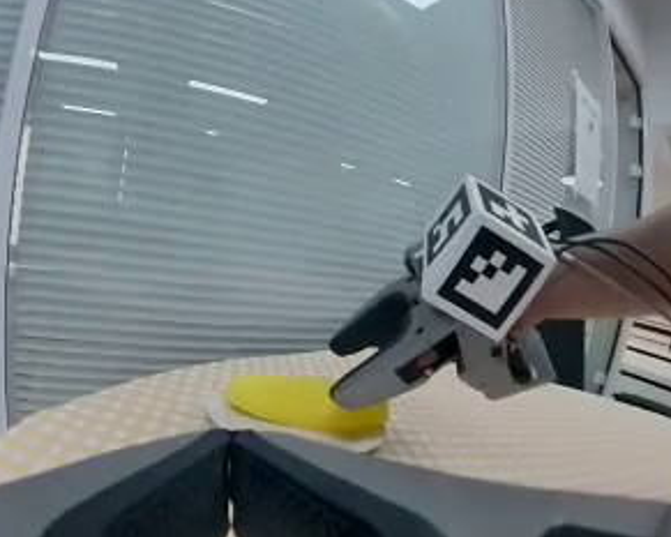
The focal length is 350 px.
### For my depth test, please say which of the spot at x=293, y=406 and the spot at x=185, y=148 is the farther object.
The spot at x=185, y=148 is further away.

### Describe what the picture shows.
A gray gripper with a black-and-white marker cube reaches toward a yellow object on a pale plate, on a table with a patterned cloth in front of a glass wall with blinds.

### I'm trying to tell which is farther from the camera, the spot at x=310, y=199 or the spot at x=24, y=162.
The spot at x=310, y=199 sits farther back.

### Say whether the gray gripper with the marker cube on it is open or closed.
The gripper is open.

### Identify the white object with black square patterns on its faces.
A cube with fiducial markers

